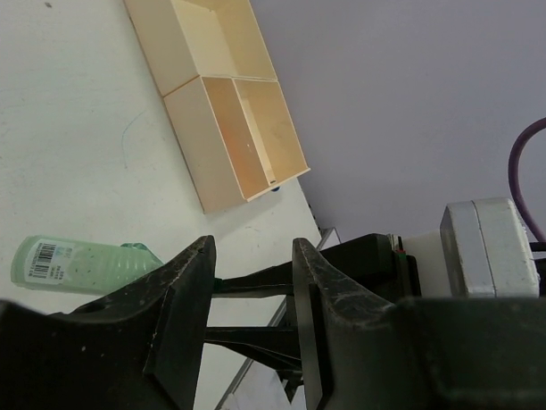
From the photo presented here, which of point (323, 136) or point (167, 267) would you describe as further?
point (323, 136)

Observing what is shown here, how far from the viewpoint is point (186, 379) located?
0.097 metres

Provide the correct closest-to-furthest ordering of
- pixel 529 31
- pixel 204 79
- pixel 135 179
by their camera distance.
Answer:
pixel 135 179 → pixel 204 79 → pixel 529 31

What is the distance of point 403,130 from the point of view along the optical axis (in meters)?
0.690

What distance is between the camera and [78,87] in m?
0.361

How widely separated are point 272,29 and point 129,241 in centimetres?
54.1

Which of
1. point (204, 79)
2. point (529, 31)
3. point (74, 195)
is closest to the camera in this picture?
point (74, 195)

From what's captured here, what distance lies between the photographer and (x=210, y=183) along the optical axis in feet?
1.515

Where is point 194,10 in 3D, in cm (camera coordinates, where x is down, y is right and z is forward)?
(-31.9, -12.9, 56.6)

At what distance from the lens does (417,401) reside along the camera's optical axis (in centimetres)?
3.5

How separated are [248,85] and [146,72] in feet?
0.598

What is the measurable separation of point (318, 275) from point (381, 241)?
93 millimetres

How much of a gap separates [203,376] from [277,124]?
422 millimetres

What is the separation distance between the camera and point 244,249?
53.8 centimetres

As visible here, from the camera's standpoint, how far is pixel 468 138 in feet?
2.139

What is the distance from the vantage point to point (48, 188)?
311 millimetres

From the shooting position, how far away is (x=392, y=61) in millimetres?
651

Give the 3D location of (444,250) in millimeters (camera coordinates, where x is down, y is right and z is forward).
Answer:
(22, 83, 170)

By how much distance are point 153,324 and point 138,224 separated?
341mm

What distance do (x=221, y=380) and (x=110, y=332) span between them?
0.434 m

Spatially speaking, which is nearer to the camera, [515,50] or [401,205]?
[515,50]

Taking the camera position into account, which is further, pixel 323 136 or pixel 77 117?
pixel 323 136

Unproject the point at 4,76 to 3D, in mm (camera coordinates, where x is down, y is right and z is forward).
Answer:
(-114, -238, 301)
